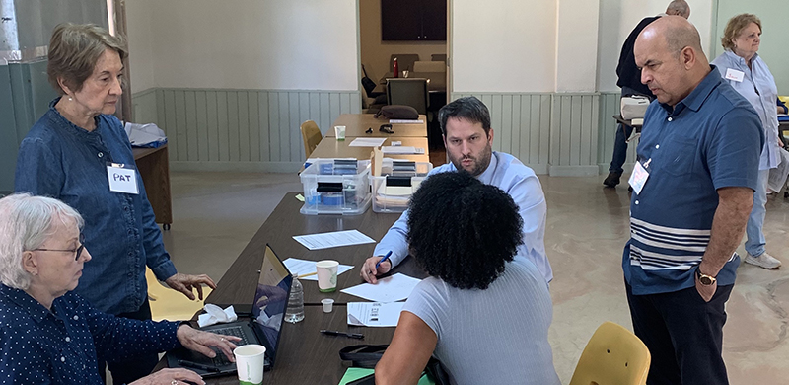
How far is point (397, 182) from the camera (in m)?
3.584
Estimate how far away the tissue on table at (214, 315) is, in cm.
222.1
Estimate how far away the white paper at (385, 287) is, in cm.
249.6
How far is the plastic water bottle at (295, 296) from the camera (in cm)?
226.2
